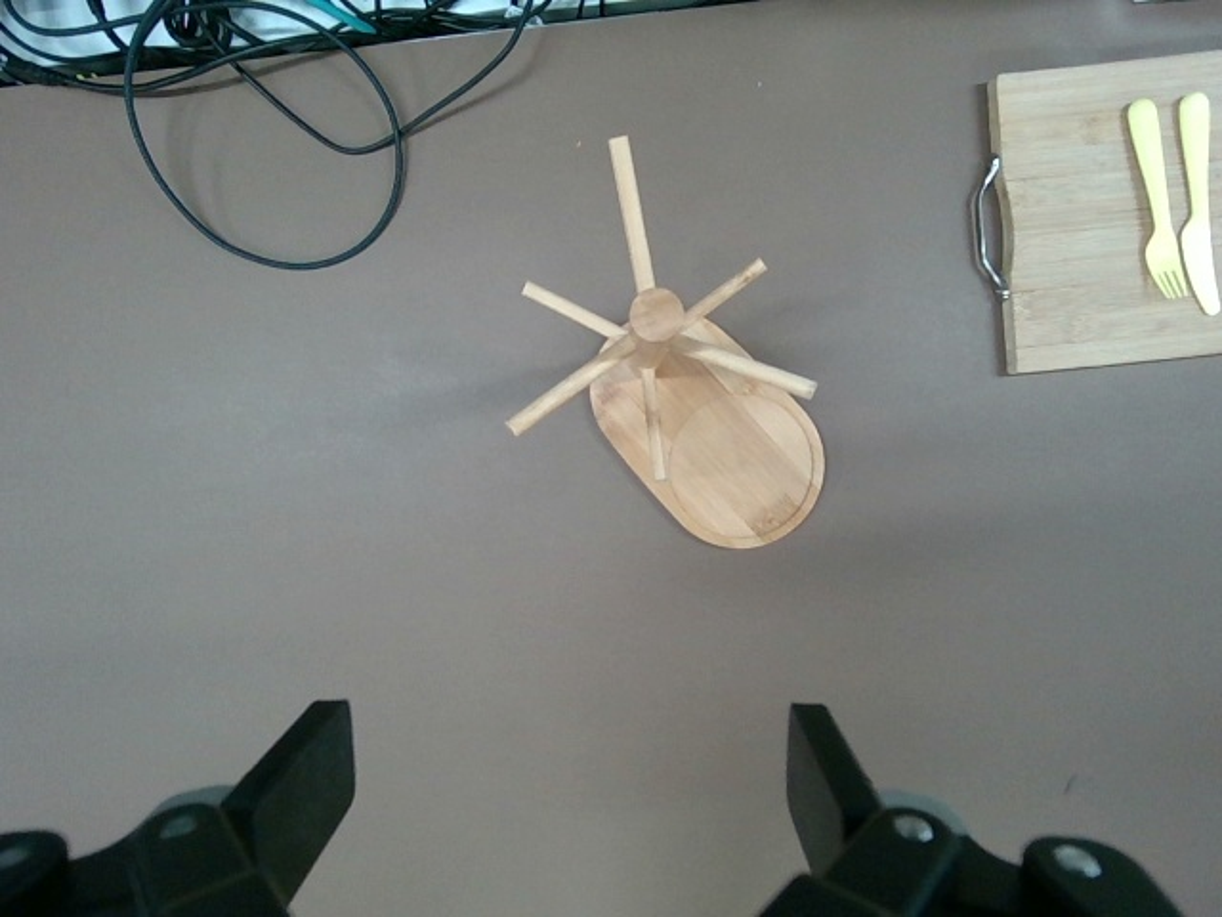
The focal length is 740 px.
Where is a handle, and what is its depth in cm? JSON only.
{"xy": [1142, 115], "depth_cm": 58.2}
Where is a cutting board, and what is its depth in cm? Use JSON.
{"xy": [1083, 306], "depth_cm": 59.7}
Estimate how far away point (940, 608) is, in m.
0.629
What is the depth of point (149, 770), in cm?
64.0
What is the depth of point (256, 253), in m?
0.614
